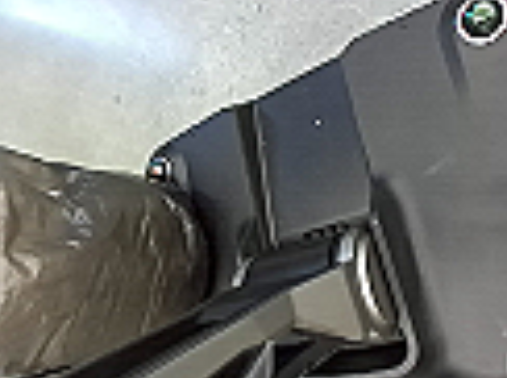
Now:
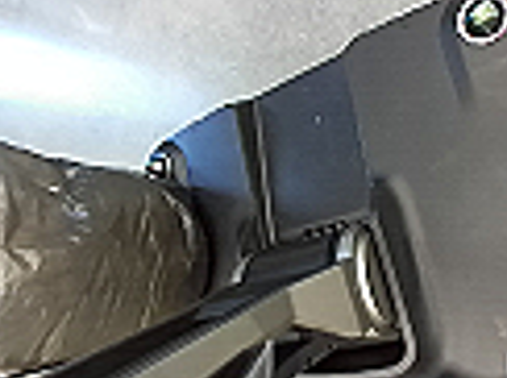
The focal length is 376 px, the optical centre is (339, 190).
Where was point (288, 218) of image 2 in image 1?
[288, 220]
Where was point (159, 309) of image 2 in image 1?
[159, 313]
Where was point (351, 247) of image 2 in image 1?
[350, 251]
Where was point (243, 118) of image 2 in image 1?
[242, 122]
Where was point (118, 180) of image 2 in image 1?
[118, 184]
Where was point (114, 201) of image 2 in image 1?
[114, 205]
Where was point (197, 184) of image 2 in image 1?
[197, 188]
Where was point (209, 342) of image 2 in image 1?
[212, 346]
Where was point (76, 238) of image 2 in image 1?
[76, 243]
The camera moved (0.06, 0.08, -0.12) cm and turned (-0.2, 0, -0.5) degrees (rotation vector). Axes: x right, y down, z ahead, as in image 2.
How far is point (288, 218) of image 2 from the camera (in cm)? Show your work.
In image 1: (288, 220)
Lens distortion: small
Without the rotation = (288, 220) rotated by (0.2, 0, 0.5) degrees = (288, 218)
Disparity in x = 288 - 288 = 0 px, too small to triangulate
Depth by eye ≈ 55.4 cm
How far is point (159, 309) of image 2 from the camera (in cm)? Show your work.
In image 1: (159, 313)
Lens distortion: small
Without the rotation = (159, 313) rotated by (0.2, 0, 0.5) degrees = (158, 310)
Disparity in x = 158 - 159 = -1 px, too small to triangulate
Depth by eye ≈ 48.7 cm
